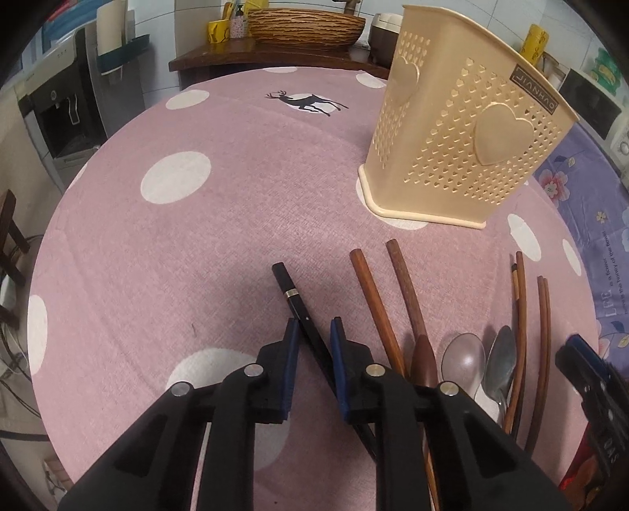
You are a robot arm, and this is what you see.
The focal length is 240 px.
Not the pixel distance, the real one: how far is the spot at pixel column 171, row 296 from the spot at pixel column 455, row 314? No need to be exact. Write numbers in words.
one hundred eighty-six millimetres
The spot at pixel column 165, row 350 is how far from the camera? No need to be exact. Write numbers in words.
one hundred ten millimetres
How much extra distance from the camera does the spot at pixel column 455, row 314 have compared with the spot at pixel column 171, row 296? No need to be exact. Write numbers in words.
twenty-one millimetres
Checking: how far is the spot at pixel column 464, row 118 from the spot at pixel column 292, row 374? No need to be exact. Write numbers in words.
one hundred fifty-six millimetres
